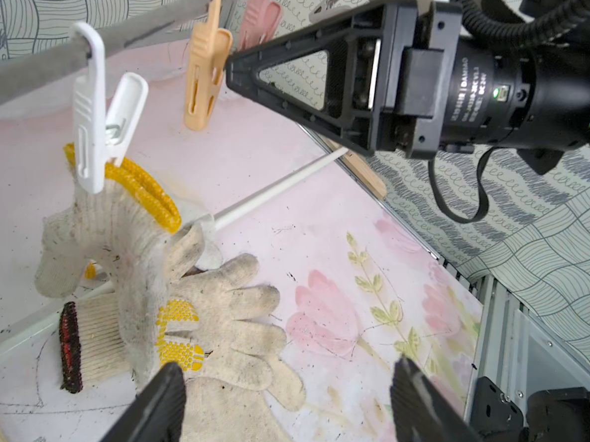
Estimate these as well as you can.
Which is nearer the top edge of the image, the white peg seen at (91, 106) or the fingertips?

the white peg seen at (91, 106)

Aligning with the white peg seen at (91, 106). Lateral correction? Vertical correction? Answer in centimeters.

7.8 to the left, 5.5 up

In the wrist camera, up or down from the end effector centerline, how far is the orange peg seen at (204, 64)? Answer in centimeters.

6.4 up

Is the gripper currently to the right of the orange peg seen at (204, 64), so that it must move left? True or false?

true

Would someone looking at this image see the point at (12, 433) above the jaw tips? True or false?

false

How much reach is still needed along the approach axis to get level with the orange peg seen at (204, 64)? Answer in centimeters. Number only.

11.9

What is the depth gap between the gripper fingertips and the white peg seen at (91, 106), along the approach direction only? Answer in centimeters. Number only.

7.1

